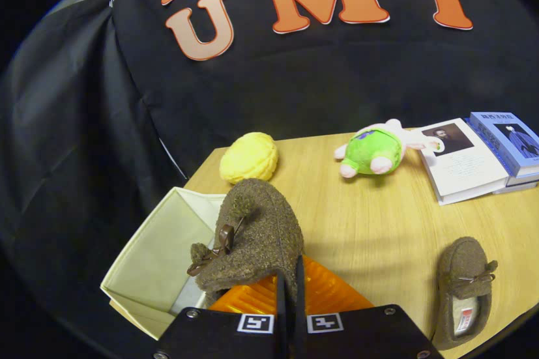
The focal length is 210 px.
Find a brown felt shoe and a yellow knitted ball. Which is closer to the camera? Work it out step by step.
Brown felt shoe: at (253, 238), depth ≈ 12.9 cm
Yellow knitted ball: at (249, 157), depth ≈ 51.4 cm
Compare the depths: 12.9 < 51.4
Answer: brown felt shoe
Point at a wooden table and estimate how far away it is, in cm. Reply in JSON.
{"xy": [390, 232], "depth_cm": 34.5}
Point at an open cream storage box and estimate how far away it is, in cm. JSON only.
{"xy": [149, 264], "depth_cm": 28.0}
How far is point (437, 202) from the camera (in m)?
0.36
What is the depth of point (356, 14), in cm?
45.2
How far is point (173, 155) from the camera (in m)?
1.04
